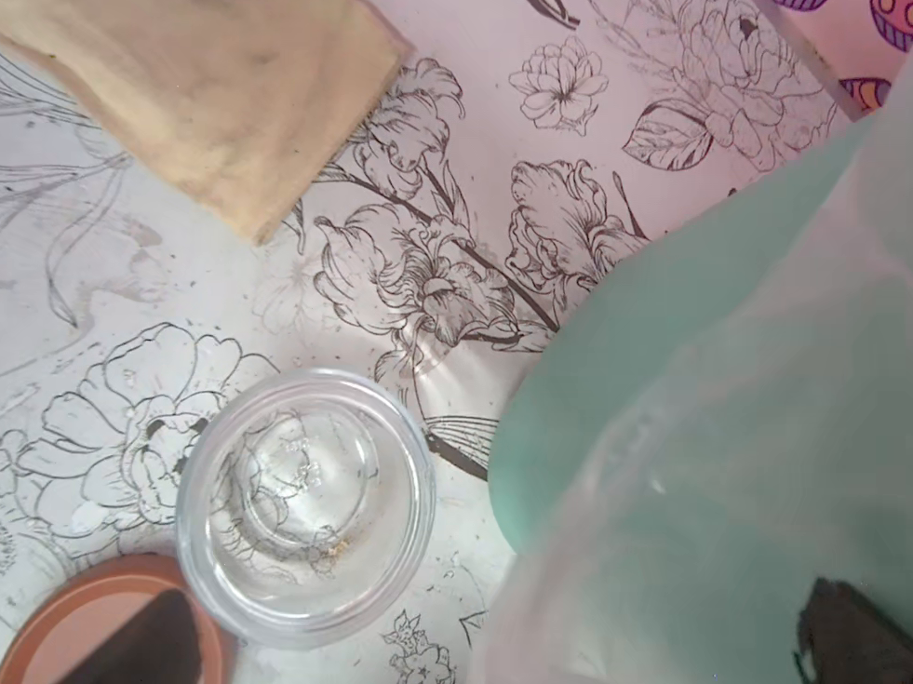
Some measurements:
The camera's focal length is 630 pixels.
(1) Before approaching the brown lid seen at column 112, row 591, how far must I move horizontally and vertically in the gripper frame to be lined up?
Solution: 15.6cm to the left, then 12.9cm down
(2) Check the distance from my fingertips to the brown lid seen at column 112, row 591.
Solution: 22.8cm
